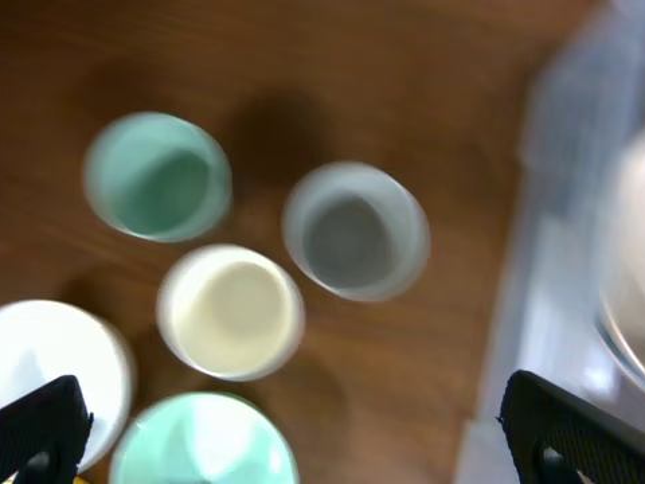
Starting from the centre of the picture, which direction leads toward the green cup at (156, 172), left or right?
Left.
Swinging the camera left or right: which one points it more at the green cup at (156, 172)?
Left.
